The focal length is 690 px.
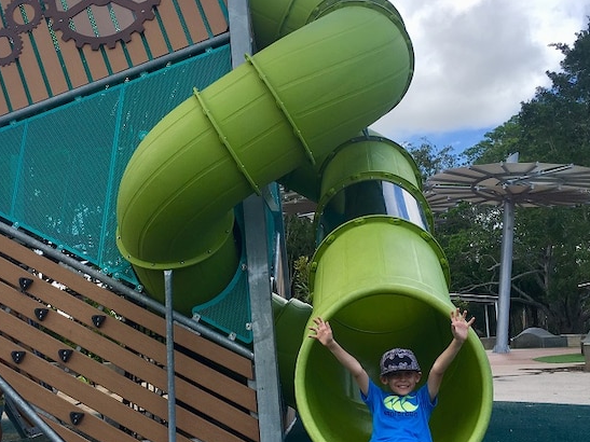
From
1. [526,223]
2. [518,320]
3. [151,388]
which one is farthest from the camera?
[518,320]

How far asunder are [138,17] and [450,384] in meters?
4.86

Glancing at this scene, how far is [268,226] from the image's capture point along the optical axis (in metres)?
7.17

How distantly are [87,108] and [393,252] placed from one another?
160 inches

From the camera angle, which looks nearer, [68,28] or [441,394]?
[441,394]

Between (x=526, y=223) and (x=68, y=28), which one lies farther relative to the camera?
(x=526, y=223)

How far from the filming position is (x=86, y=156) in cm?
722

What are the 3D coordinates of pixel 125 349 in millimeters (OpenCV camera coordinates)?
(-1715, 1305, 6872)

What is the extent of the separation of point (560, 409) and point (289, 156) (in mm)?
6564

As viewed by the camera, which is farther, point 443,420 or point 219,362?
point 219,362

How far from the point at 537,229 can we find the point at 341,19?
34.7 m

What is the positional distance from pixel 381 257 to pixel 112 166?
3.60 metres

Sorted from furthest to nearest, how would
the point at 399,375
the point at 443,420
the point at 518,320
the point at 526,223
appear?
the point at 518,320 > the point at 526,223 > the point at 443,420 > the point at 399,375

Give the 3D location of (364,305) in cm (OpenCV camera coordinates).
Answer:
(53, 65, 531)

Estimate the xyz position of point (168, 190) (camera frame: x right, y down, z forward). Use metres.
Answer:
(-0.95, -0.23, 5.18)

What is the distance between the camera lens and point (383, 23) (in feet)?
19.5

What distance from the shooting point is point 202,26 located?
720 centimetres

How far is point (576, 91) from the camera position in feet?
148

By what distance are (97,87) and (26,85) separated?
2.66ft

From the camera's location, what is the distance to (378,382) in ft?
17.8

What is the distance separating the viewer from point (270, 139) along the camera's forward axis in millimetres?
5195

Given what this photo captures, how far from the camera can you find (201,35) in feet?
23.6

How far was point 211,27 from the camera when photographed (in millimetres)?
7174
